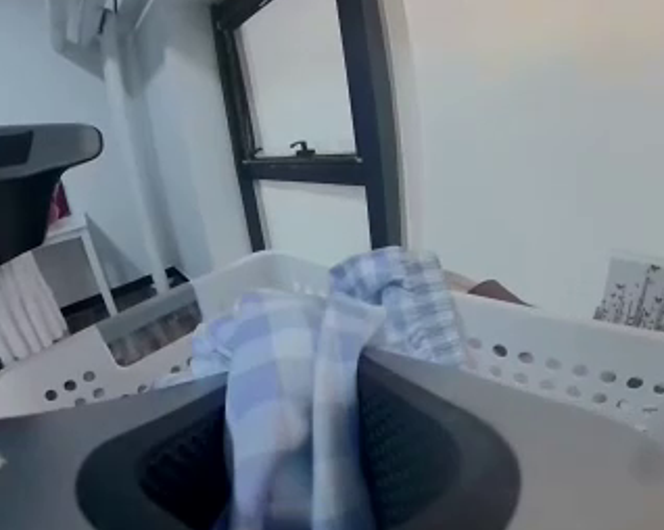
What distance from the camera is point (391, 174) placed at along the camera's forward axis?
950mm

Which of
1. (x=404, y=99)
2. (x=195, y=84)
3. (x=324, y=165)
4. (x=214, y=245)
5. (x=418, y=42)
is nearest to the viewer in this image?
(x=418, y=42)

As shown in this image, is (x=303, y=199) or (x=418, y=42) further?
(x=303, y=199)

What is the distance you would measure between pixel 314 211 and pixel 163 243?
59.73 inches

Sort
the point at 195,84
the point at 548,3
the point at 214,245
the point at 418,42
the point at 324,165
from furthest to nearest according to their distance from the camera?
1. the point at 214,245
2. the point at 195,84
3. the point at 324,165
4. the point at 418,42
5. the point at 548,3

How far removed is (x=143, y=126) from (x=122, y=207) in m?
0.658

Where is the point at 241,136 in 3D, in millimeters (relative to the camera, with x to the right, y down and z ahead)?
(-457, -641, 1454)

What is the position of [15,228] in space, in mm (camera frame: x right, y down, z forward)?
(-224, -18, 162)

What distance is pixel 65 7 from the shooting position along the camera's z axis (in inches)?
38.18

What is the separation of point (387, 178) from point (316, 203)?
0.447 meters

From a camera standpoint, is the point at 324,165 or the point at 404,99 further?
the point at 324,165

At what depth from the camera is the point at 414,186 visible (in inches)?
38.60

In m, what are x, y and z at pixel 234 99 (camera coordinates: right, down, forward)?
(-0.477, -0.811, 1.365)

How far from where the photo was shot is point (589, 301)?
0.722 meters

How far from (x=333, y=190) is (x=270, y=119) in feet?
1.636

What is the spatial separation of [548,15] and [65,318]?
3021mm

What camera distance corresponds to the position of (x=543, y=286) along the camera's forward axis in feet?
2.643

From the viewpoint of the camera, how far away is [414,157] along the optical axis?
36.83 inches

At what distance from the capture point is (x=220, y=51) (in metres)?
1.281

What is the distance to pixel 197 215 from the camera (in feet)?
5.101

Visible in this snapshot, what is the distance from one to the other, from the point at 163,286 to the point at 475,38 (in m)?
2.249

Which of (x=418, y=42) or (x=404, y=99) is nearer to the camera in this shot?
(x=418, y=42)

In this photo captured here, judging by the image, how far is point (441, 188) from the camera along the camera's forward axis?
916 millimetres
